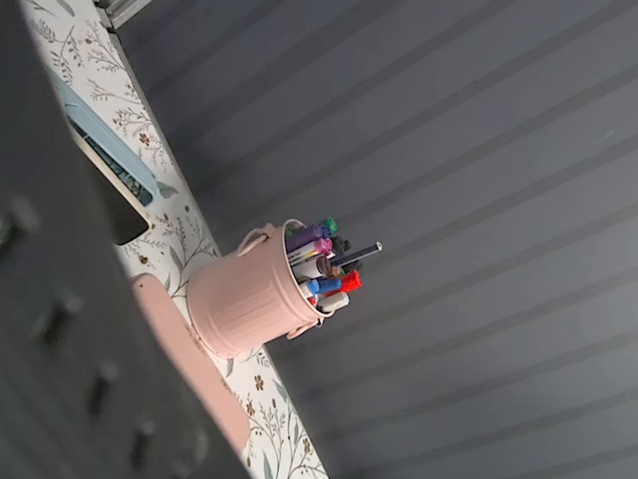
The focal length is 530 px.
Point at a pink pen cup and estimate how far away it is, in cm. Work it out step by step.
Pixel: (245, 299)
Endpoints: (223, 256), (272, 339)
Span in the image = sqrt((272 - 223)**2 + (339 - 256)**2) = 96 px
True span ~ 8.5 cm
Depth = focal length * true span / span in the image = 530 * 8.5 / 96 = 46.9 cm
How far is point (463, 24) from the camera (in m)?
0.530
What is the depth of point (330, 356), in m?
0.649
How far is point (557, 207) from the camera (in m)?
0.538
